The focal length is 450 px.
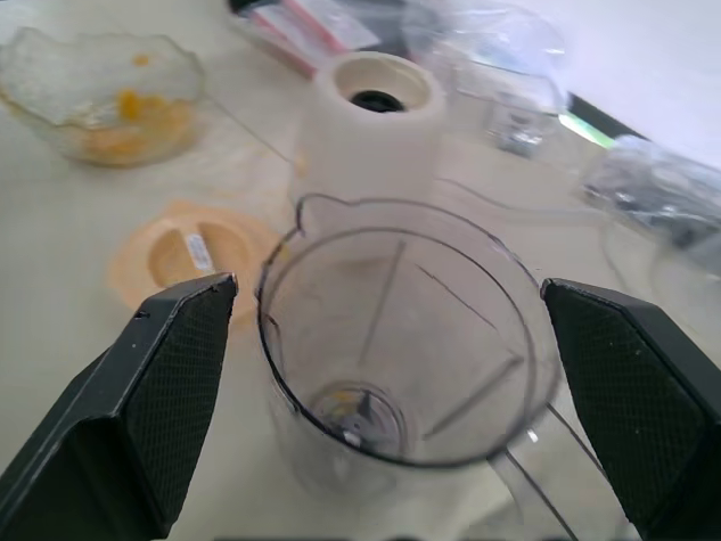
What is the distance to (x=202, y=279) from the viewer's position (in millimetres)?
90

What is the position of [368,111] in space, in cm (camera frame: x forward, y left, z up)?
(32.6, -0.6, 11.6)

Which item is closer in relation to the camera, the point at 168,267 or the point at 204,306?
the point at 204,306

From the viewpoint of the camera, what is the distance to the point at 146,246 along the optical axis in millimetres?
357

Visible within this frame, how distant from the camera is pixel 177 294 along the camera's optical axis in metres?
0.077

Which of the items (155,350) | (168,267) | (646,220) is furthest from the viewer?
(646,220)

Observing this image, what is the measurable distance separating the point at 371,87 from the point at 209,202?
0.615ft

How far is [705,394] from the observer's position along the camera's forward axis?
2.28 inches

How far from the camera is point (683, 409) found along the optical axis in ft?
0.195

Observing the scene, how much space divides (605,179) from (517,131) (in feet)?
0.405

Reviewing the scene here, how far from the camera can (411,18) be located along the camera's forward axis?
0.627 meters

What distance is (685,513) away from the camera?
6.1 centimetres

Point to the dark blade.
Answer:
(354, 412)

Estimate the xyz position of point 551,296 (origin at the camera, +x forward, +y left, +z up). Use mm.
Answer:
(100, -43, -6)

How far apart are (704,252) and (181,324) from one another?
0.541 metres

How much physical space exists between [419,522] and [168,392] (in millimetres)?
278

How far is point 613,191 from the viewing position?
1.739ft

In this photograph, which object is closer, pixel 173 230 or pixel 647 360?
pixel 647 360
